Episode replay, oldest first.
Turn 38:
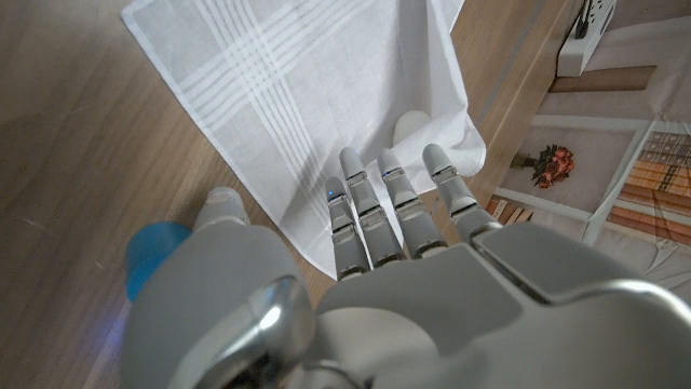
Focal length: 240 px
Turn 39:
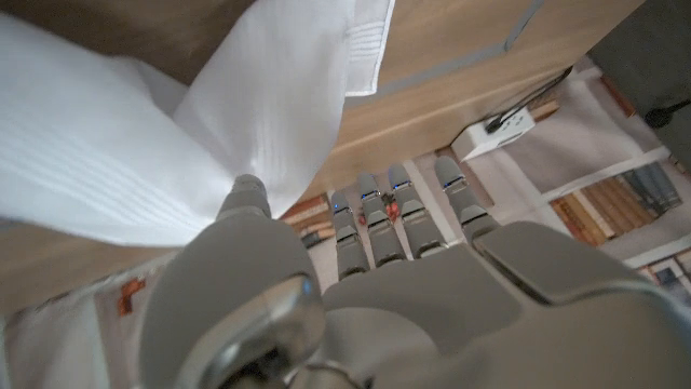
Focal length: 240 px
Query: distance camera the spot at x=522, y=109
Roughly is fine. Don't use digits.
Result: eighteen inches
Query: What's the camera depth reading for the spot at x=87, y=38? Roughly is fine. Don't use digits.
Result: five inches
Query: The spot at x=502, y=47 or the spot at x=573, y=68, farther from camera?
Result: the spot at x=573, y=68
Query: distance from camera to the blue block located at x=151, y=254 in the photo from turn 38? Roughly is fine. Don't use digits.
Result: five inches
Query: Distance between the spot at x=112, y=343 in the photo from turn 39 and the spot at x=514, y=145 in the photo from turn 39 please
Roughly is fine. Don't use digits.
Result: thirty-five inches
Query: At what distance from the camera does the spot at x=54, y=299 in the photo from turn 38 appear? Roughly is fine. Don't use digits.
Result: five inches
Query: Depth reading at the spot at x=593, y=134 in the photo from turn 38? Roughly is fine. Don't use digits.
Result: twenty inches
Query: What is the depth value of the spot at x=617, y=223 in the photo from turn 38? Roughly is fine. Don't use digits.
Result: eighteen inches
